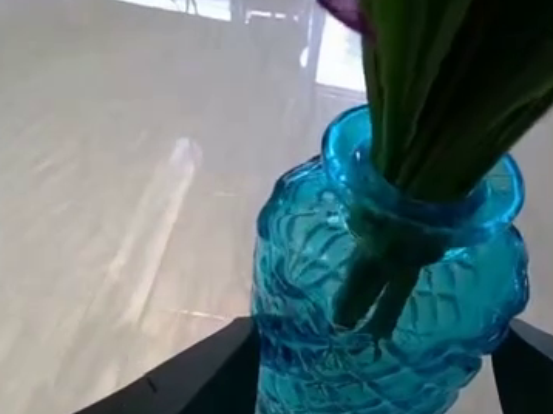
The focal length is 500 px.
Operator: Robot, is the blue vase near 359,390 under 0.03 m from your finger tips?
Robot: yes
